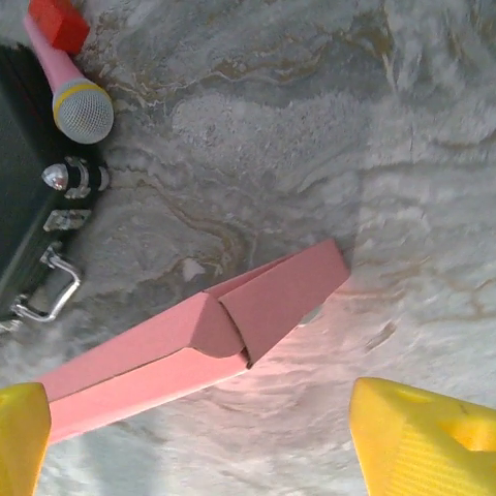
In standard image coordinates, is the x value of the red block seen at (x=57, y=21) less than half the image width?
Yes
Moving sideways at a steady speed, the pink toy microphone seen at (x=75, y=98) would exit the picture quickest by heading which way, left or right?
Left
If you stood in front of the camera facing into its lens, which hand would be on the side of the pink toy microphone seen at (x=75, y=98): right or left?
Right
